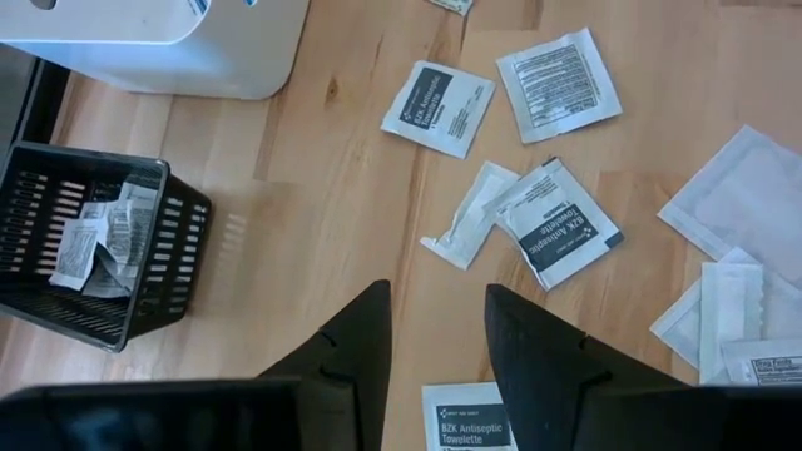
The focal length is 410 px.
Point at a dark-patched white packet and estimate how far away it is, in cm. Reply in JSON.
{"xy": [549, 214], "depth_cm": 21.4}
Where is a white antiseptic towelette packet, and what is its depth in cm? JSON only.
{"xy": [460, 242], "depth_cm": 22.7}
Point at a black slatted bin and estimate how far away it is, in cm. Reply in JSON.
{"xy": [57, 177], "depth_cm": 30.4}
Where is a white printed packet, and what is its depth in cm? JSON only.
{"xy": [560, 89], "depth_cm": 22.1}
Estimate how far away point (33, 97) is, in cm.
34.7
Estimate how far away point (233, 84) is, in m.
0.265
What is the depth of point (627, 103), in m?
0.211
